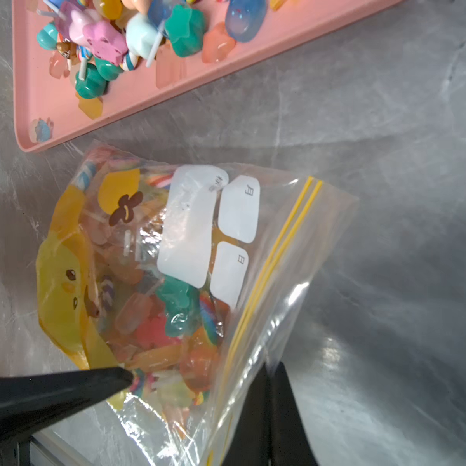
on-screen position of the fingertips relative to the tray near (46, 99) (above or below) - below
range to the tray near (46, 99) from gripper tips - 316 mm
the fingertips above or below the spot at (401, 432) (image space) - above
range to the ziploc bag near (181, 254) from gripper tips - 66 mm
